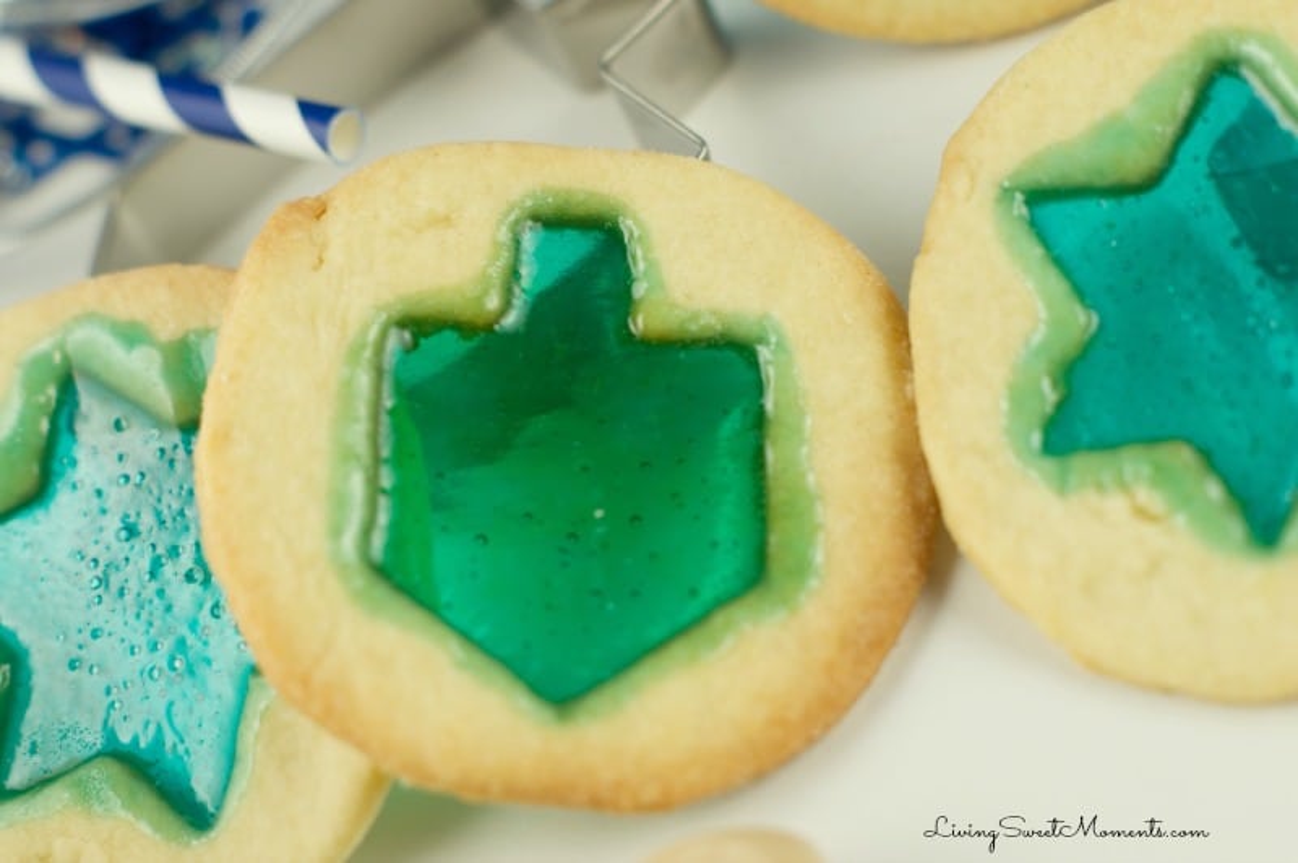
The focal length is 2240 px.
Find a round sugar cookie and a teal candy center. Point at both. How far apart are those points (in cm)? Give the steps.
Round sugar cookie: pixel (562, 469), depth ≈ 23.0 cm
Teal candy center: pixel (570, 472), depth ≈ 23.0 cm
Difference across the image ≈ 0.1 cm
Depth difference = 23.0 - 23.0 = 0.0 cm
Straight-line distance = √(difference across the image² + depth difference²) = √(0.1² + 0.0²) = 0.1 cm
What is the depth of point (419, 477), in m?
0.229
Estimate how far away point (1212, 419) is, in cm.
22.2
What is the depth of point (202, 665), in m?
0.235
